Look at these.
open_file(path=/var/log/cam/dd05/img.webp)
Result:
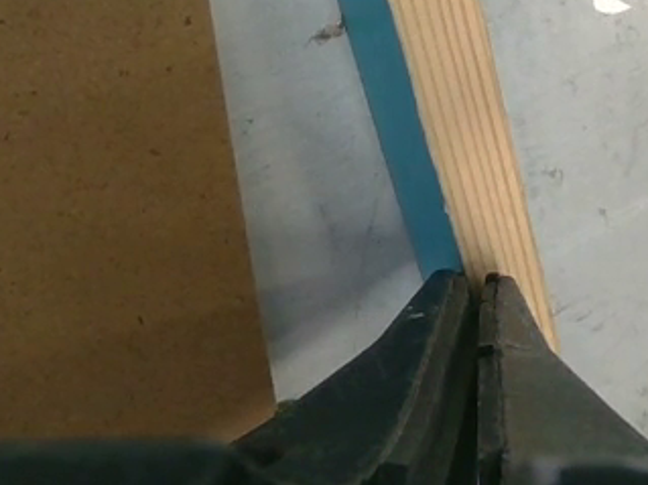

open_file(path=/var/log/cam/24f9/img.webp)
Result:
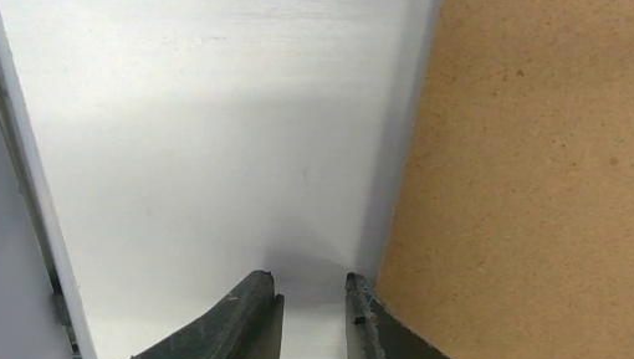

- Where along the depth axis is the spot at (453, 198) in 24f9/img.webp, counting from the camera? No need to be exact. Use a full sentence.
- The spot at (453, 198) in 24f9/img.webp appears at a camera distance of 134 mm.
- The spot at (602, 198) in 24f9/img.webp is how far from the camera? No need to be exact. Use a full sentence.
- Along the camera's viewing axis, the spot at (602, 198) in 24f9/img.webp is 127 mm out.
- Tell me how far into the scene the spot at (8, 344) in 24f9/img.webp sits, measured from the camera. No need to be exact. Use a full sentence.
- From the lens, the spot at (8, 344) in 24f9/img.webp is about 211 mm away.
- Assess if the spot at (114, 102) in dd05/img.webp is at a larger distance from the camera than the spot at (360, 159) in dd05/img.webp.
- no
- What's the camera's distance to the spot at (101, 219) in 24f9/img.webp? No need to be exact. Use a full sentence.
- The spot at (101, 219) in 24f9/img.webp appears at a camera distance of 154 mm.
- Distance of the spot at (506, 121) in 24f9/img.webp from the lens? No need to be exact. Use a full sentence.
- The spot at (506, 121) in 24f9/img.webp lies at roughly 126 mm from the camera.
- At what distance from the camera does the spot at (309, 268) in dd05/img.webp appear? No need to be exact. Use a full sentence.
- From where the picture was taken, the spot at (309, 268) in dd05/img.webp is about 157 mm away.
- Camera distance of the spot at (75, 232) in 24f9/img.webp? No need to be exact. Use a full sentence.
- The camera depth at the spot at (75, 232) in 24f9/img.webp is 157 mm.
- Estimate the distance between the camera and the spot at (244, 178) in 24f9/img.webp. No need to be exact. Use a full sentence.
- The z-distance from the camera to the spot at (244, 178) in 24f9/img.webp is 142 mm.
